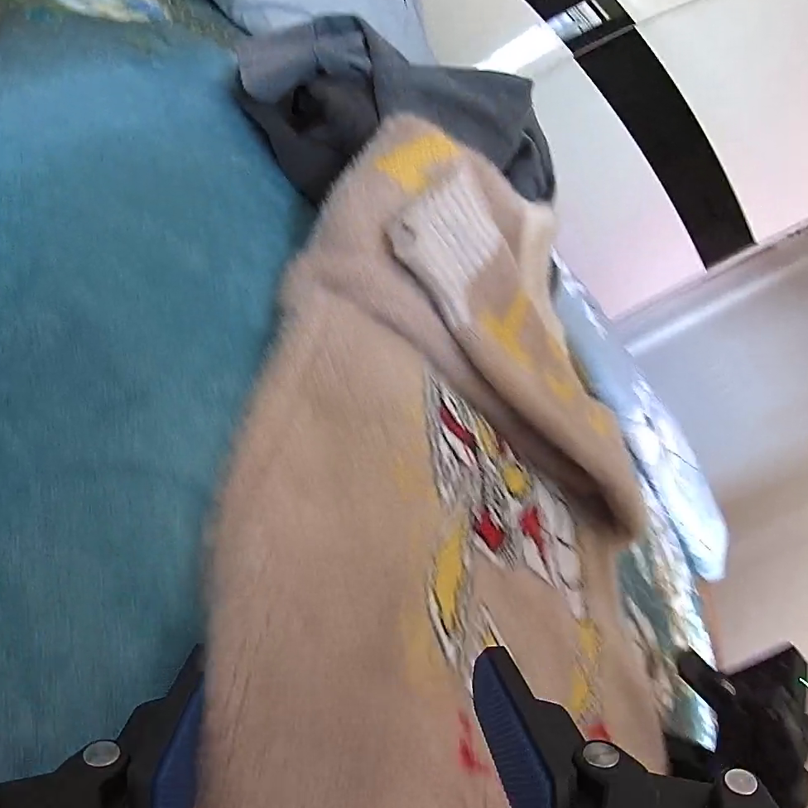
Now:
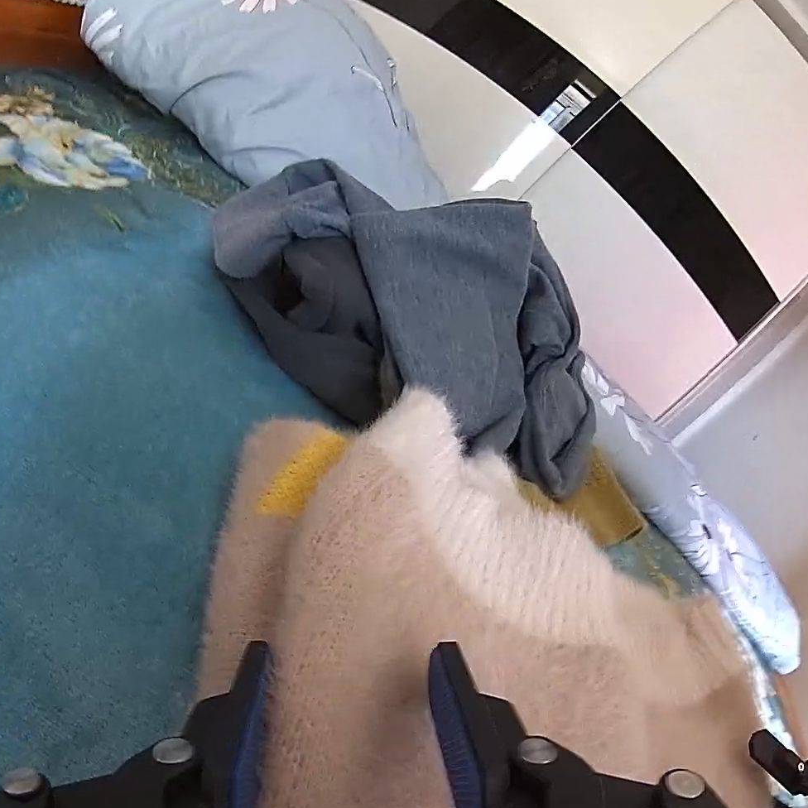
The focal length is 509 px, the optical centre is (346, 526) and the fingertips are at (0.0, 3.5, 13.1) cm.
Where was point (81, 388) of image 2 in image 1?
[128, 155]
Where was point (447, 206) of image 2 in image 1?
[458, 70]
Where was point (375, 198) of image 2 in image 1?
[395, 52]
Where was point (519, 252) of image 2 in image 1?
[515, 118]
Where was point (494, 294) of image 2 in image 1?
[488, 145]
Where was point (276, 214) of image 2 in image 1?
[307, 51]
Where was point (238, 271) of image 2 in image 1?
[264, 93]
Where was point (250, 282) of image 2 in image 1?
[269, 105]
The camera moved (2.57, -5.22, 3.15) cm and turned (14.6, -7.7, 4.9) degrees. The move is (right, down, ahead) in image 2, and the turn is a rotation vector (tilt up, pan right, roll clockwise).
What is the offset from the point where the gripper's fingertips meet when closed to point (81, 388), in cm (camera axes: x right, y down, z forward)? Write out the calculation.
In image 1: (128, 155)
Lens distortion: too large to triangulate
Depth: about 18.5 cm
Right of the camera: about -11.0 cm
Down from the camera: about -5.7 cm
Offset = (right, down, depth) - fingertips = (-11.0, -5.7, 18.5) - (0.0, 3.5, 13.1) = (-11.0, -9.2, 5.4) cm
Between the fingers? no
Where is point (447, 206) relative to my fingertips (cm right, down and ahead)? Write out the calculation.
In image 1: (458, 70)
Lens distortion: too large to triangulate
Depth: about 23.2 cm
Right of the camera: about 5.4 cm
Down from the camera: about -17.4 cm
Offset = (right, down, depth) - fingertips = (5.4, -17.4, 23.2) - (0.0, 3.5, 13.1) = (5.4, -20.9, 10.1) cm
Between the fingers? no
